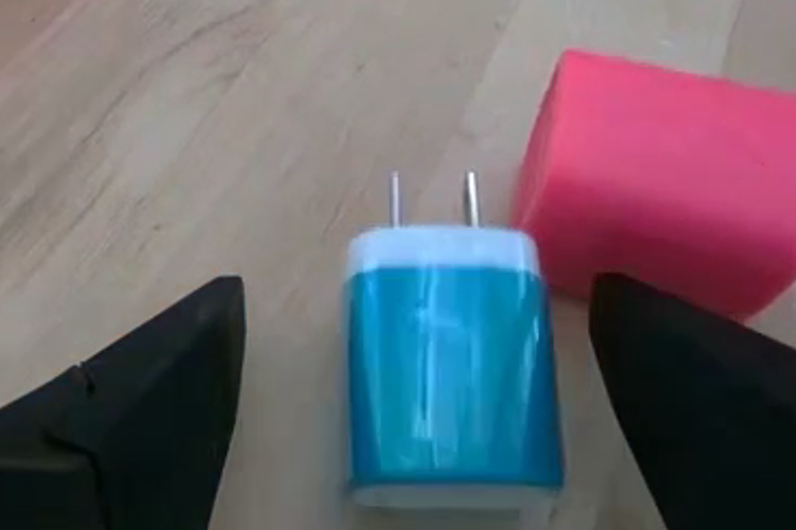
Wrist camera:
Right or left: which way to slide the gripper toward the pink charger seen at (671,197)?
right
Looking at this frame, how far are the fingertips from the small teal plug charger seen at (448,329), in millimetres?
18 millimetres
